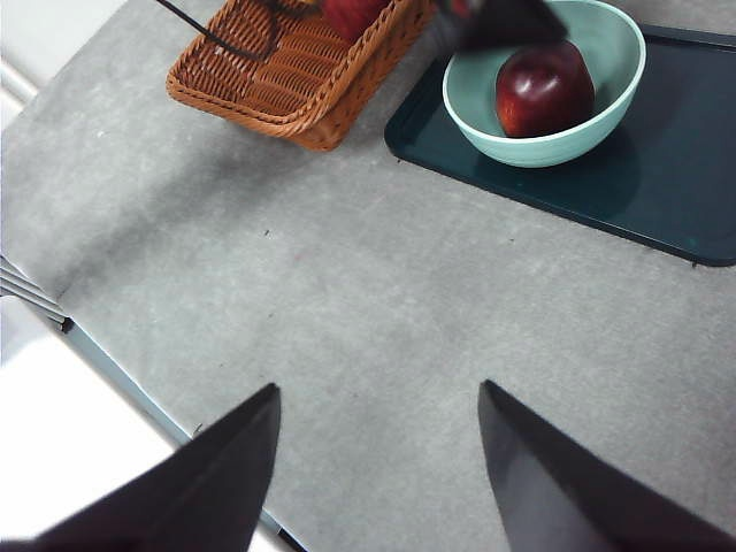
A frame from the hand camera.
What's the along-axis gap between the gripper tips and the dark tray at (656, 186)? Use a full sentence. -> The axial distance from the jaws to the dark tray at (656, 186) is 21 cm.
How far is the teal bowl at (610, 40) laterally from where the fingertips are? Use a full sentence. -> The horizontal offset in the image from the tool tip to the teal bowl at (610, 40) is 15 cm right.
vertical offset, wrist-cam image, gripper line to the basket at (294, 97)
Use a full sentence. -> The up/down move of the end effector in its own frame that lines it up with the basket at (294, 97) is 5 cm up.
What's the left-right and up-down distance between where the gripper is pointing and the dark tray at (656, 186)? Use a full sentence. -> Centering the claw on the dark tray at (656, 186) means moving it 17 cm right and 1 cm up.
in gripper frame, up/down to the teal bowl at (610, 40)? Use a full sentence. -> For the arm to point straight at the teal bowl at (610, 40), its up/down shift in the gripper's own frame is 9 cm up.
Tell me the sideways distance I'd have to cover to line up with the basket at (294, 97). Use a full sentence. -> To line the gripper up with the basket at (294, 97), it needs to move 8 cm left.
What advance is still needed to bring the fingertips level with the teal bowl at (610, 40)? Use a full sentence. -> The gripper's remaining advance to be level with the teal bowl at (610, 40) is 26 cm.
